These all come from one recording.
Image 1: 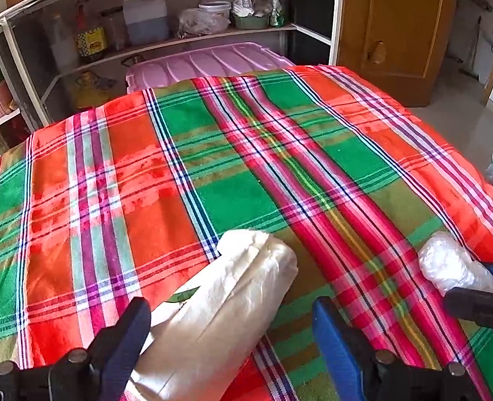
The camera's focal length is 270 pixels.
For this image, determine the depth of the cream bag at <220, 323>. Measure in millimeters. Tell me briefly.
Somewhere near 93 millimeters.
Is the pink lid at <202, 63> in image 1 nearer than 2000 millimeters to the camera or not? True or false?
True.
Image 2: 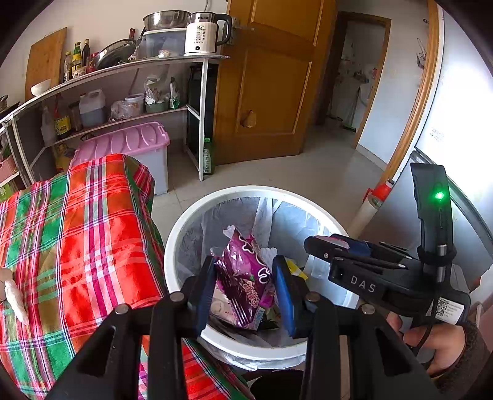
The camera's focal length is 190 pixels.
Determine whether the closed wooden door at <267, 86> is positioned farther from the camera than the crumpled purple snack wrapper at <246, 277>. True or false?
True.
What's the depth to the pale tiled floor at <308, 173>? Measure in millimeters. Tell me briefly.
Roughly 1375 millimeters from the viewpoint.
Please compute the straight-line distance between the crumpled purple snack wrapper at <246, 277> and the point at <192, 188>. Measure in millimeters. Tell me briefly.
My estimate is 1008 millimeters.
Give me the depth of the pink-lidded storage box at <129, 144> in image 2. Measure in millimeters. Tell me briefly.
741 millimeters or so.
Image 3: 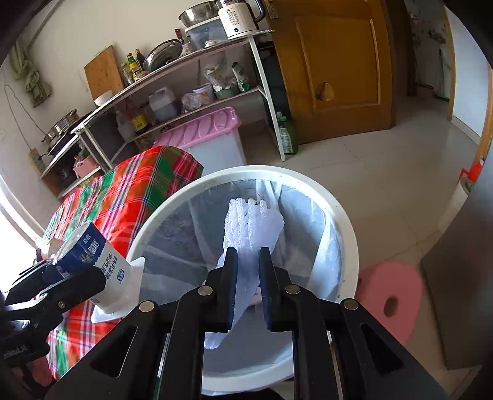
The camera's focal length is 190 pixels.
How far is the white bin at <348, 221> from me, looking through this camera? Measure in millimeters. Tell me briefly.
I'd estimate 142 millimeters.
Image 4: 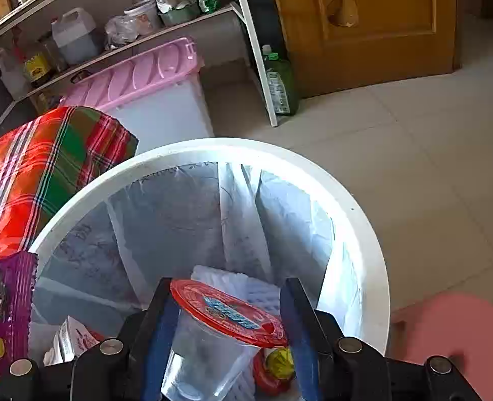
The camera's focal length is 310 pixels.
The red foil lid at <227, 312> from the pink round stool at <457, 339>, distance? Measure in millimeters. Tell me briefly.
I get 443 millimeters.
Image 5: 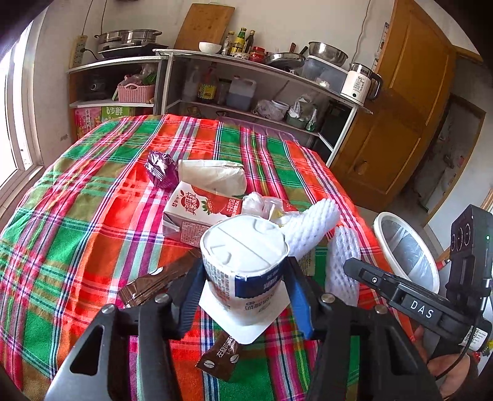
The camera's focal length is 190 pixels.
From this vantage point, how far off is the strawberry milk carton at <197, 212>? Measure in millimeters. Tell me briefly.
Depth: 175 millimeters.
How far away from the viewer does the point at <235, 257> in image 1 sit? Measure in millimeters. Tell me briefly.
Around 109 millimeters.
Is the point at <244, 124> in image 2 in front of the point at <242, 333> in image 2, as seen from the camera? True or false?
False.
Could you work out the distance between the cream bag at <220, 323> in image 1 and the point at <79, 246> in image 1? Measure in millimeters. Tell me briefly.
The distance is about 117 millimeters.
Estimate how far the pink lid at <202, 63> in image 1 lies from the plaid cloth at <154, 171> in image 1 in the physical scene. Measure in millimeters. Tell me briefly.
Roughly 785 millimeters in a straight line.
